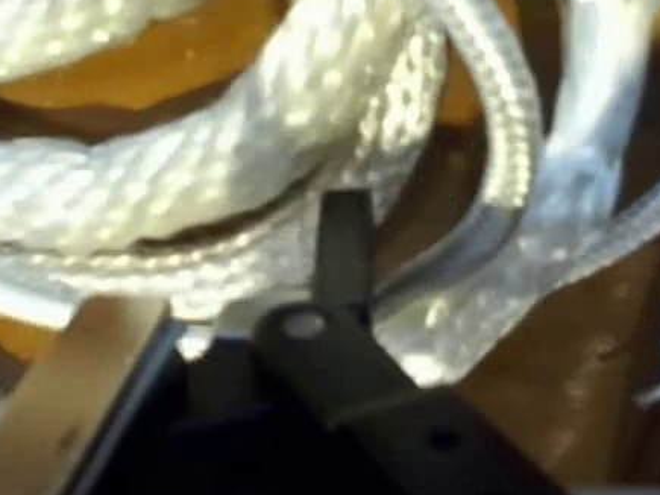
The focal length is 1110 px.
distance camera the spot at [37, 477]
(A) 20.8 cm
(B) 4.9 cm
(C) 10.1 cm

(C) 10.1 cm

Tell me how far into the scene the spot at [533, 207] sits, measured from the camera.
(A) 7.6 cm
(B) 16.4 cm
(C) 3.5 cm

(B) 16.4 cm

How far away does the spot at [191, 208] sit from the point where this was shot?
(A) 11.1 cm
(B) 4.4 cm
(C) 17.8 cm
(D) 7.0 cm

(C) 17.8 cm

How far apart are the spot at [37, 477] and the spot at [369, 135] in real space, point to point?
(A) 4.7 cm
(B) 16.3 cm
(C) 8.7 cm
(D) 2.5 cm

(C) 8.7 cm

